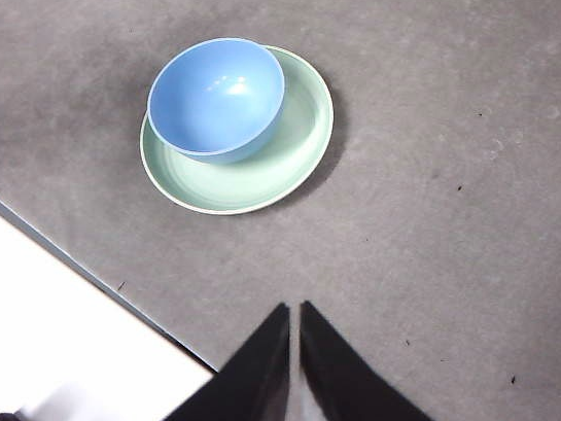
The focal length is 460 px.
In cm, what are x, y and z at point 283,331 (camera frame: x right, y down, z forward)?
(0.1, 2.7, 10.4)

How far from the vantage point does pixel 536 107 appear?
441 mm

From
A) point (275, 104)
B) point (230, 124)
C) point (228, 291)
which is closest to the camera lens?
point (228, 291)

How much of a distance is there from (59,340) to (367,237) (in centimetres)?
30.2

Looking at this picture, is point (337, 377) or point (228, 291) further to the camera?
point (228, 291)

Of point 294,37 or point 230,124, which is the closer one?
point 230,124

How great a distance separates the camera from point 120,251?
0.466m

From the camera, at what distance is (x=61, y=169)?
0.519 metres

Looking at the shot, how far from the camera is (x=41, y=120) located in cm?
55.2

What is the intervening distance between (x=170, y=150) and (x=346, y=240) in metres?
0.215

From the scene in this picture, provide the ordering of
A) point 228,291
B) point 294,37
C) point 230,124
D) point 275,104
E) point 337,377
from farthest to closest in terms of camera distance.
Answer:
point 294,37 > point 230,124 > point 275,104 > point 228,291 > point 337,377

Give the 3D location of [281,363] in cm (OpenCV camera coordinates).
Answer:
(0.0, 3.2, 9.8)

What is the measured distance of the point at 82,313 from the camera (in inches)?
17.62

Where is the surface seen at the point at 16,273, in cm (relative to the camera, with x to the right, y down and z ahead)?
(-26.5, 6.3, 47.8)

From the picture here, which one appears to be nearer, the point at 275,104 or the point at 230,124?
the point at 275,104

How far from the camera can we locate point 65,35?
1.974 feet

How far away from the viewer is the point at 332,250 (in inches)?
16.65

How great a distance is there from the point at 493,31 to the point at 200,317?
0.416 meters

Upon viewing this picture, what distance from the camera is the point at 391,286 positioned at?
401 mm

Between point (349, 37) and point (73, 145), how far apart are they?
0.332m

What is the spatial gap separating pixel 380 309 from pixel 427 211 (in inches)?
3.93

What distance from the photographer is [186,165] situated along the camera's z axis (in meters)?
0.488

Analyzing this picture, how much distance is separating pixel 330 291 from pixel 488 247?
14.1 centimetres
